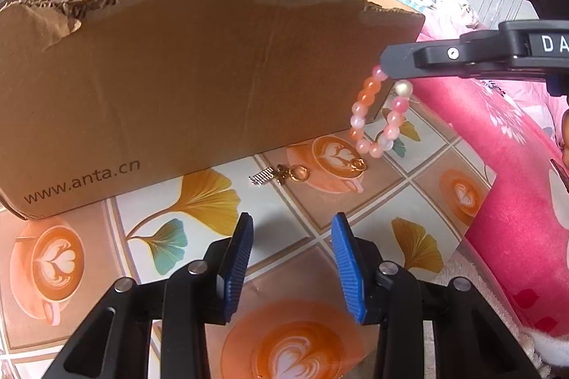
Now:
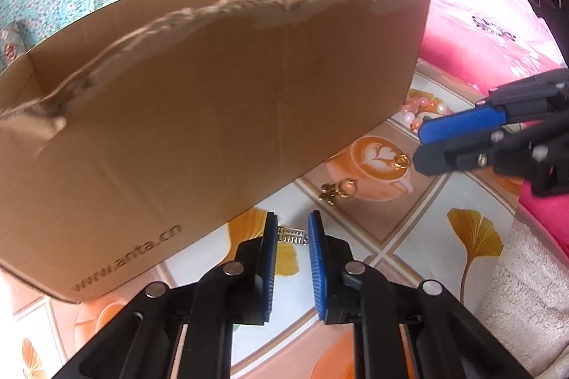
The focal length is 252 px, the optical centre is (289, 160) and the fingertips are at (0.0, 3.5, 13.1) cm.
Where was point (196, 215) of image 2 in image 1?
[156, 157]
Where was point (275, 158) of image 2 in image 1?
[239, 124]
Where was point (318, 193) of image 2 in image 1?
[271, 170]
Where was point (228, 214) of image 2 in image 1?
[185, 167]
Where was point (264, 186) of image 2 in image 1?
[223, 148]
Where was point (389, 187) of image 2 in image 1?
[340, 183]
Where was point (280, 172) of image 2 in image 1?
[241, 139]
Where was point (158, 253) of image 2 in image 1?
[112, 185]
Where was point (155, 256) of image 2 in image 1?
[108, 188]
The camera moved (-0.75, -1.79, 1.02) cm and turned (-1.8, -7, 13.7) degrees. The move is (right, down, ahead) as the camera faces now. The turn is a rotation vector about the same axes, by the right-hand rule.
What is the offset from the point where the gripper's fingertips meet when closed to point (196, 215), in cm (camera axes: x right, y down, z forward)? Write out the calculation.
Match in image 1: (156, 157)
Lens distortion: noticeable, but triangulation still works here
Corrected for the turn = (156, 157) rotated by (1.8, 7, -13.7) degrees = (195, 176)
Parallax in y = 176 - 215 = -39 px
Pixels from centre = 176 - 160 = 16 px
Depth = (focal length * move down - pixels from centre * move ahead) / parallax = (252 * (-1.79) - 16 * 1.02) / (-39) = (-451.08 - 16.32) / (-39) = -467.4 / (-39) = 12.0 cm
Right of the camera: about -4.7 cm
Down from the camera: about 2.8 cm
Offset = (right, down, depth) - fingertips = (-4.7, 2.8, 12.0) - (0.0, 3.5, 13.1) = (-4.7, -0.7, -1.1) cm
Between the fingers? maybe
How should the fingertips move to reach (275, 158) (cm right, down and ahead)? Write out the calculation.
Match in image 1: (239, 124)
Lens distortion: small
Corrected for the turn = (239, 124) rotated by (1.8, 7, -13.7) degrees = (262, 126)
Parallax in y = 126 - 158 = -32 px
Pixels from centre = 126 - 160 = -34 px
Depth = (focal length * move down - pixels from centre * move ahead) / parallax = (252 * (-1.79) - (-34) * 1.02) / (-32) = (-451.08 - (-34.68)) / (-32) = -416.4 / (-32) = 13.0 cm
Right of the camera = (x - centre x) * depth / focal length = (275 - 289) * 13.0 / 252 = -0.7 cm
Down from the camera = (y - centre y) * depth / focal length = (158 - 160) * 13.0 / 252 = -0.1 cm
Offset = (right, down, depth) - fingertips = (-0.7, -0.1, 13.0) - (0.0, 3.5, 13.1) = (-0.7, -3.6, -0.1) cm
Between the fingers? no
